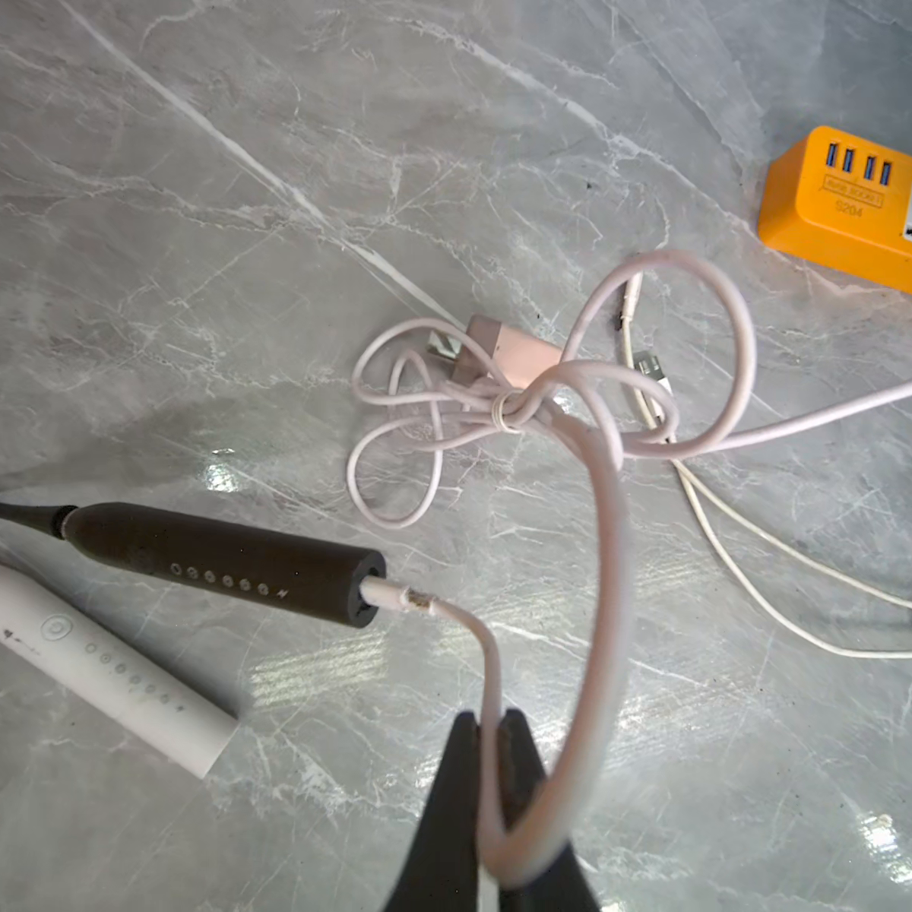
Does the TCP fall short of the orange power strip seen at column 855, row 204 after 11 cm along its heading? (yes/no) Yes
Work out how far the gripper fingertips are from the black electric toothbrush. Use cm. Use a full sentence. The black electric toothbrush lies roughly 15.1 cm from the fingertips.
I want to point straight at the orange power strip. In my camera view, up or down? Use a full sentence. In the camera picture, the vertical way to aim at the orange power strip is up.
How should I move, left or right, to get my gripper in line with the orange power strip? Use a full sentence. Relative to the gripper, the orange power strip is on the right.
